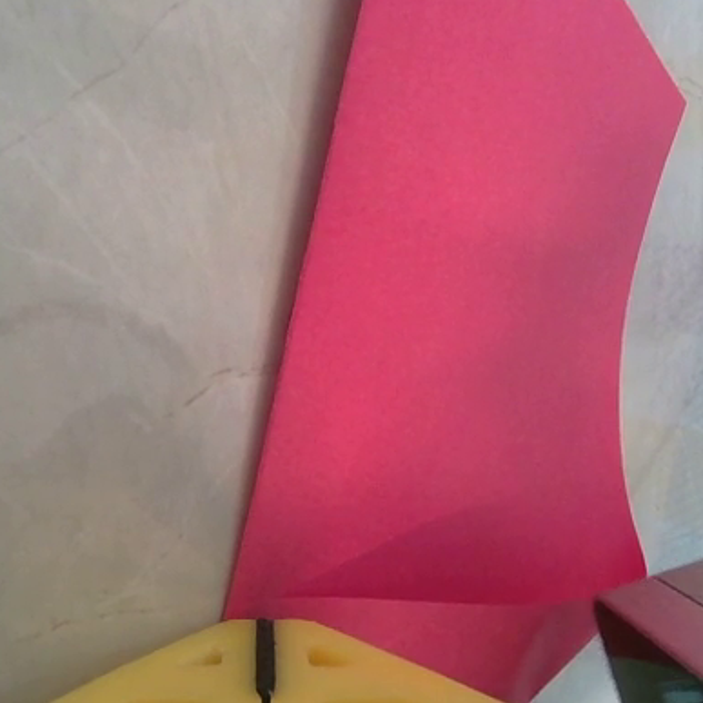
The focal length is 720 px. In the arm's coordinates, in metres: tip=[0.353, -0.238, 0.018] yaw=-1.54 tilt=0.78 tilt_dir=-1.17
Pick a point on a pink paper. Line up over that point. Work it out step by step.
Pink paper: pixel (438, 514)
Going straight down, the gripper lands at: (252, 650)
Error right in the picture ≈ 0.039 m
Error up in the picture ≈ 0.009 m
Picture right, in the arm's axes = (cos(yaw), sin(yaw)) = (cos(-1.54), sin(-1.54)) = (0.031, -1.000)
Picture up, in the arm's axes = (-sin(yaw), cos(yaw)) = (1.000, 0.031)
Move = error right · picture right + error up · picture up = 0.039 · (0.031, -1.000) + 0.009 · (1.000, 0.031) = (0.010, -0.039) m
New position = tip + move = (0.353, -0.238) + (0.010, -0.039) = (0.363, -0.277) m
Length of the move = √(0.010² + (-0.039)²) = 0.040 m
Lined up to begin with (within 0.02 m)? 0.040 ≥ 0.02, so no
